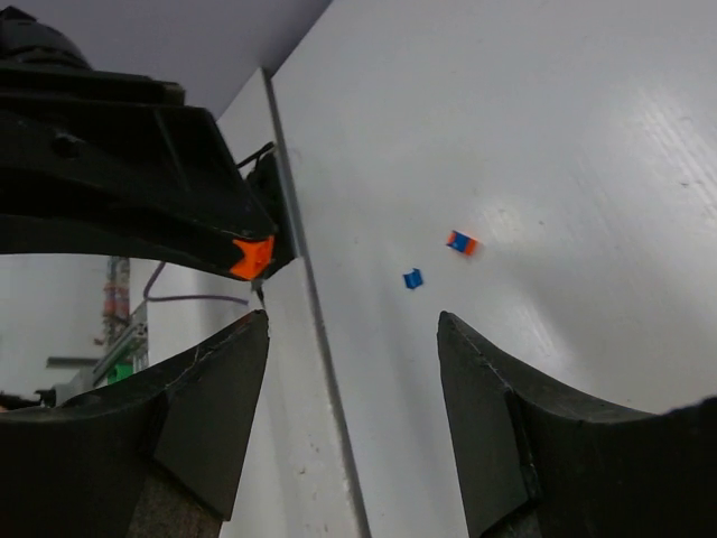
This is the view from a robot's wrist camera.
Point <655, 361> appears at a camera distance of 296 mm.
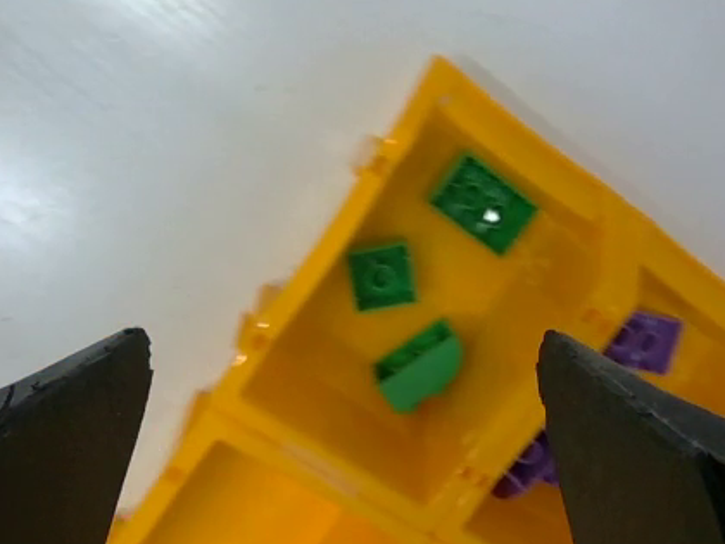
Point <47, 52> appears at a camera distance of 318 mm.
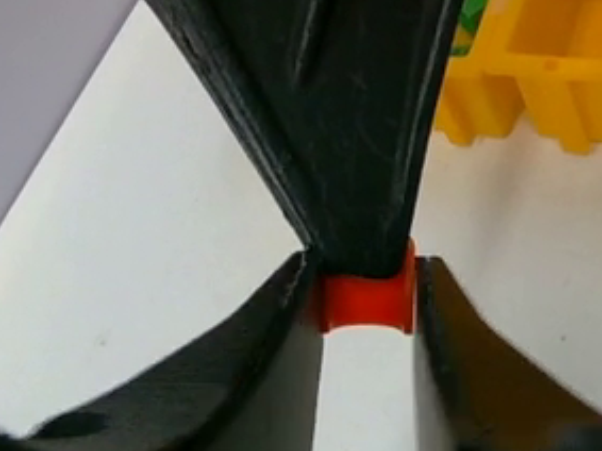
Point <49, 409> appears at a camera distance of 86 mm.
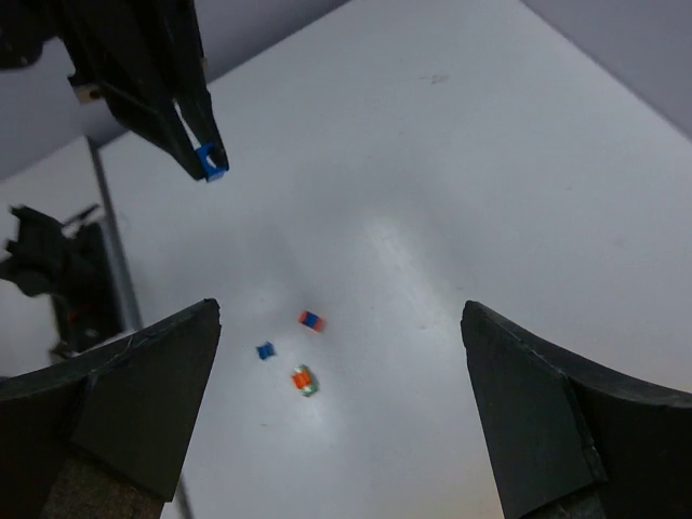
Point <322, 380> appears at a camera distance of 480 mm.
